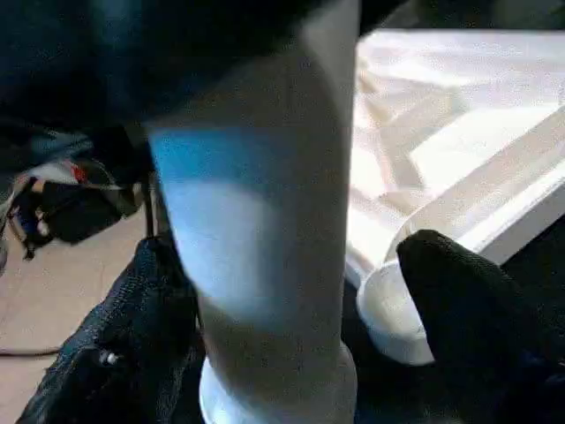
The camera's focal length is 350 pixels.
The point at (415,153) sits 14 in from the camera.
